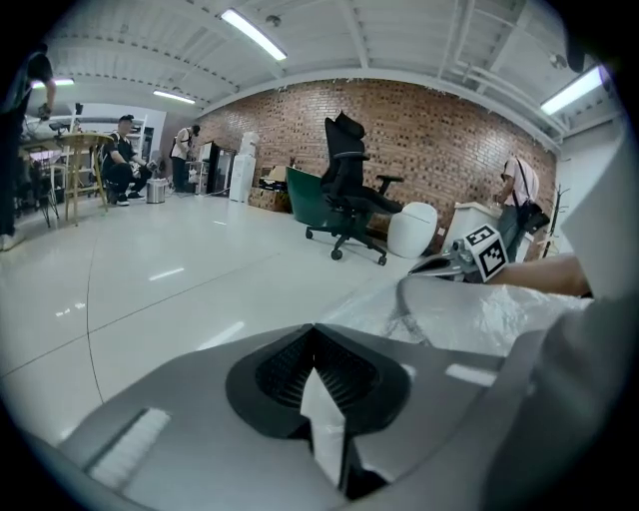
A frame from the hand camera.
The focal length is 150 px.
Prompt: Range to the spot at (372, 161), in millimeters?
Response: 1812

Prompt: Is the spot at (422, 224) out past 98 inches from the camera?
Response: Nope.

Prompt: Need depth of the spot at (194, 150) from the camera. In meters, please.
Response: 3.427

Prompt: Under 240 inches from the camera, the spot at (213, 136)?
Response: Yep.

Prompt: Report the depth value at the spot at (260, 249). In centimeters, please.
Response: 81.8

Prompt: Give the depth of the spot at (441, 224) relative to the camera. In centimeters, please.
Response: 163.9

